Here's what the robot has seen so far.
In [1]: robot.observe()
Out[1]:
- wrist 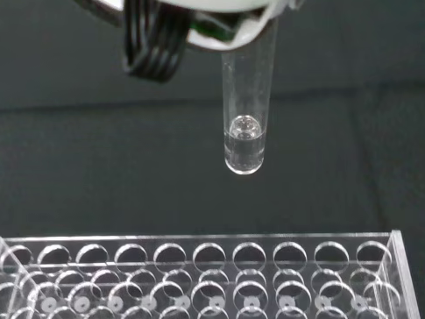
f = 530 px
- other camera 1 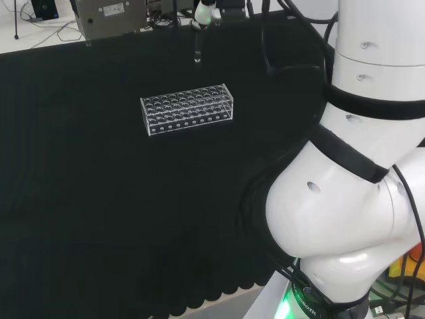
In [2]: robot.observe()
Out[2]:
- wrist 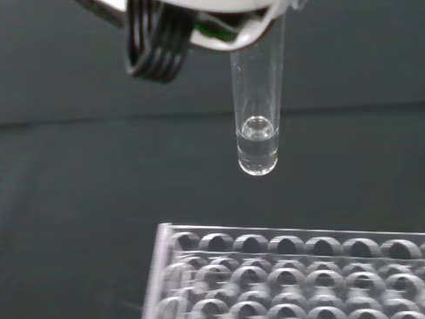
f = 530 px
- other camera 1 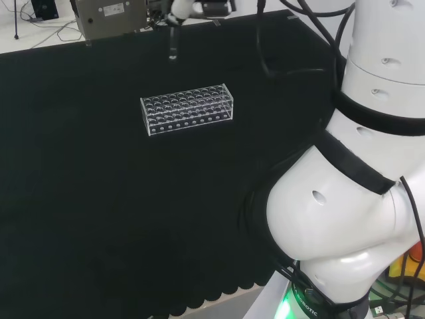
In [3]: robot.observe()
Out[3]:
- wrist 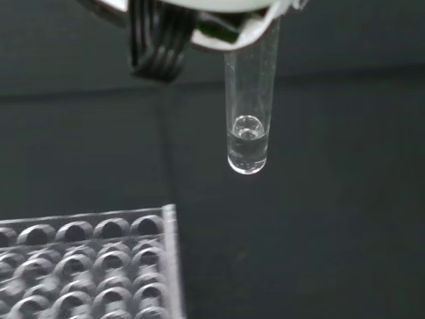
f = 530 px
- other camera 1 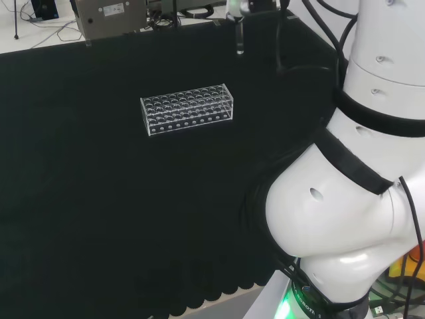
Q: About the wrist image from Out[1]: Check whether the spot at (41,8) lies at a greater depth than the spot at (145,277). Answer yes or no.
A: Yes.
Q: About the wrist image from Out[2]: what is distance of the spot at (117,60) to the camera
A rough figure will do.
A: Approx. 64 centimeters.
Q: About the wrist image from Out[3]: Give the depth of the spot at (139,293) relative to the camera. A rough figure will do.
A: Approx. 40 centimeters.
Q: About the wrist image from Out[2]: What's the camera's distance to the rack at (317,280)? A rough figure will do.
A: Approx. 42 centimeters.
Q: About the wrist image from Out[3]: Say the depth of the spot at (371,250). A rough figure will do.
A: Approx. 45 centimeters.
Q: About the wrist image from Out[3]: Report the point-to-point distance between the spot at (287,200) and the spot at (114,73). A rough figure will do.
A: Approx. 22 centimeters.
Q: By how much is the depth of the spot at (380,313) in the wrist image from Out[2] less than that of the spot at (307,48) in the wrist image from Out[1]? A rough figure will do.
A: 14 centimeters.
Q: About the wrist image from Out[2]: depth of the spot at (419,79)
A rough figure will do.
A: Approx. 55 centimeters.
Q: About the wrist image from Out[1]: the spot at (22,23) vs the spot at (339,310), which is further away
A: The spot at (22,23).
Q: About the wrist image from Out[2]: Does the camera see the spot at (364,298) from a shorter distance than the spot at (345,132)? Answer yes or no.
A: Yes.
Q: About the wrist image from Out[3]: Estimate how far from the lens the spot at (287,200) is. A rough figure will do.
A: Approx. 47 centimeters.
